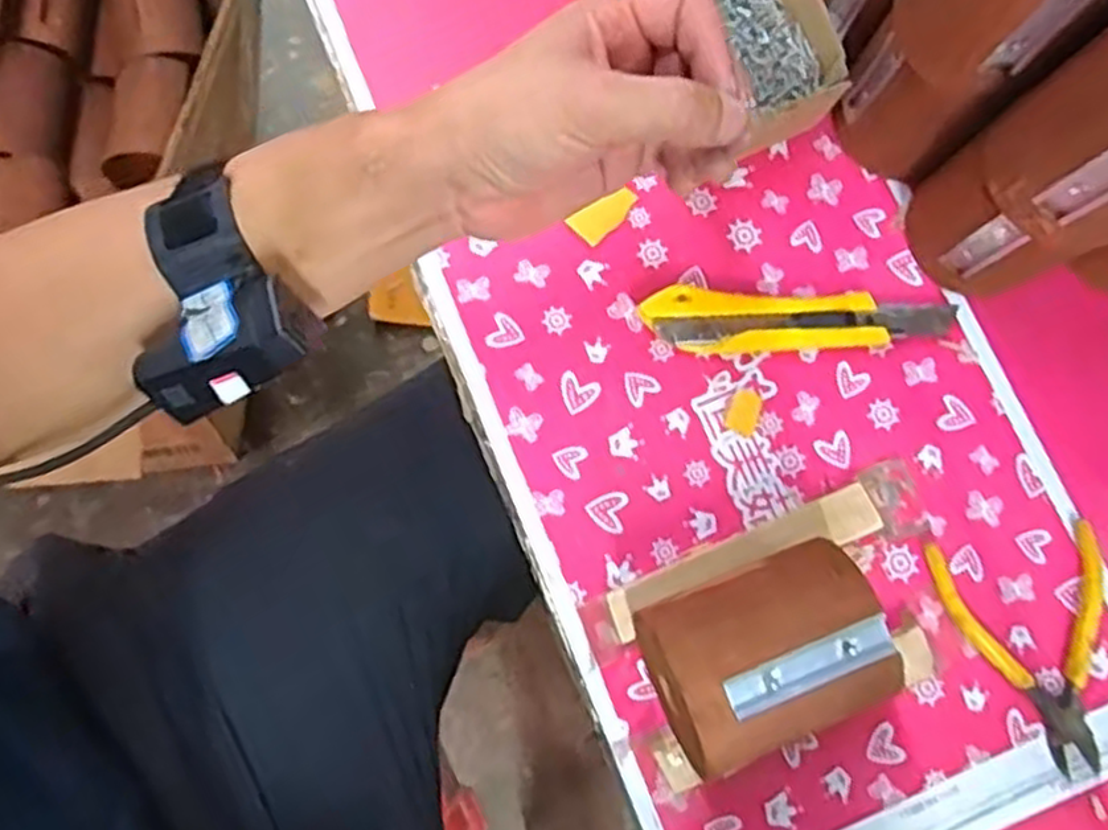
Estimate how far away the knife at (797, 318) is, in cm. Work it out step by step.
Edges: (637, 314), (955, 327)
Actual size across the line of sight ≈ 17.7 cm
Size in the image = √((955 - 637)² + (327 - 314)²) = 318 px
Focal length ≈ 880 px
Depth = focal length × actual size / size in the image = 880 × 17.7 / 318 = 49.0 cm
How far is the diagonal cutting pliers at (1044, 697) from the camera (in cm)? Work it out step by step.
Edges: (1088, 524), (1090, 775)
Actual size across the line of sight ≈ 13.2 cm
Size in the image = √((1090 - 1088)² + (775 - 524)²) = 251 px
Depth = focal length × actual size / size in the image = 880 × 13.2 / 251 = 46.3 cm
